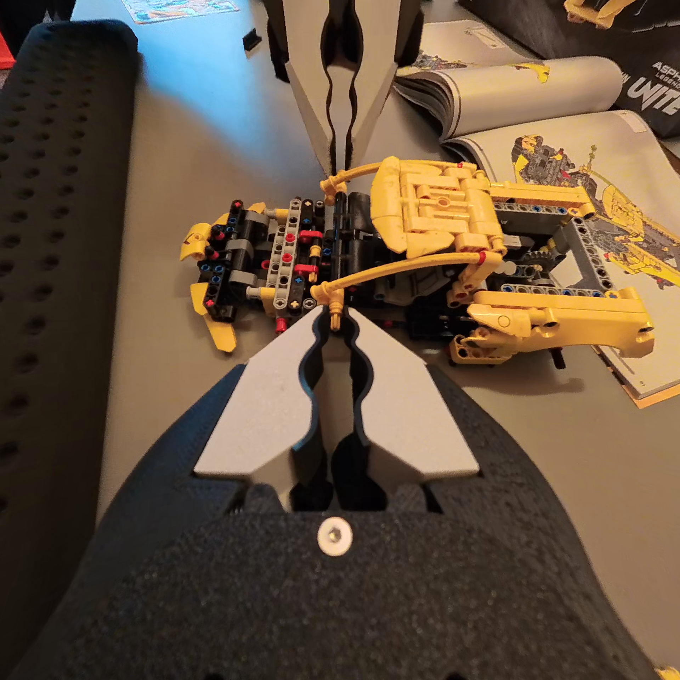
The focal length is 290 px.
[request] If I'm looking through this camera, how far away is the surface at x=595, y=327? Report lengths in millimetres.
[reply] approximately 142 mm
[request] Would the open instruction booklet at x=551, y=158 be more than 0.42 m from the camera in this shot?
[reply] no
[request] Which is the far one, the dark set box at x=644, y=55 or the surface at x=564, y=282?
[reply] the dark set box at x=644, y=55
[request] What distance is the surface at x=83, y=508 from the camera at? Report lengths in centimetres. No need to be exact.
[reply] approximately 13 cm
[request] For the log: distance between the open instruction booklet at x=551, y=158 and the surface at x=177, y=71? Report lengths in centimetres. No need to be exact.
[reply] approximately 39 cm
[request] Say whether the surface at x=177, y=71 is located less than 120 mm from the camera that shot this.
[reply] no
